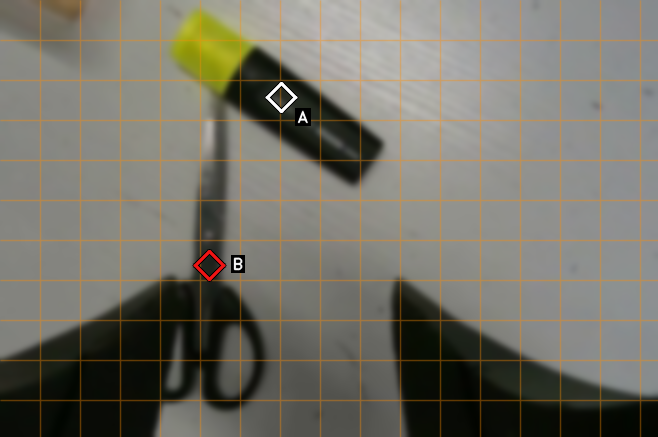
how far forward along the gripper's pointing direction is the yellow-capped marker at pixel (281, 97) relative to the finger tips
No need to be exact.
About 107 mm.
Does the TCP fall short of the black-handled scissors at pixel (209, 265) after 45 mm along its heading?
Yes.
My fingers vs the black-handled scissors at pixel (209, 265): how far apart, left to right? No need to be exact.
Left by 42 mm.
